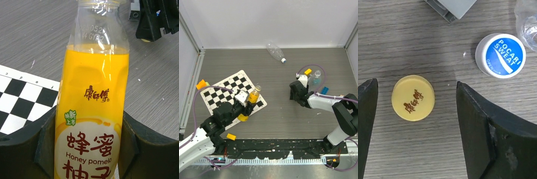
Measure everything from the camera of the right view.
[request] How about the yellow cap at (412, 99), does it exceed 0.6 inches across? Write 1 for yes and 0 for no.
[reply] 1
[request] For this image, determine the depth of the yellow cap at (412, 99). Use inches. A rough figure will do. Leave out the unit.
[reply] 6
